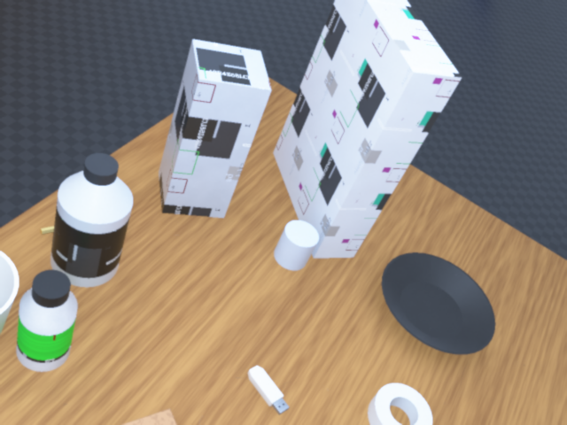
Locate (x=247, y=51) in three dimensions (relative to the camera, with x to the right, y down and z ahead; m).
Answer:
(-0.038, -0.171, 0.706)

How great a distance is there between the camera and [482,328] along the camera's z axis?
0.789m

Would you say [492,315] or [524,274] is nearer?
[492,315]

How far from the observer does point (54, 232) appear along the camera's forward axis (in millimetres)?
646

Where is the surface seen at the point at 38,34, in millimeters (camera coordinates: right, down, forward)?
(-757, -552, 2051)

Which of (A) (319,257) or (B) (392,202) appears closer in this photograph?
(A) (319,257)

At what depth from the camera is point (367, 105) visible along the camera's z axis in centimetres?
69.3

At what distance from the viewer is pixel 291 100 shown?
1.022 meters

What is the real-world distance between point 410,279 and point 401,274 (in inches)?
0.61

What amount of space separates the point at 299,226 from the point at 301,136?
0.130 m

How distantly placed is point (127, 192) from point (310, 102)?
281mm

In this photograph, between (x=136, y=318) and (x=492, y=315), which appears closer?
(x=136, y=318)

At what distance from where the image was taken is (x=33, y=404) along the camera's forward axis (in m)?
0.575

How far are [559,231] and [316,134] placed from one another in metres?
1.663

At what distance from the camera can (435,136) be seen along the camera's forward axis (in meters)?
2.366

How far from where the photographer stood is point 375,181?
724mm

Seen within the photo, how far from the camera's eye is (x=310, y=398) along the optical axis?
0.666 metres
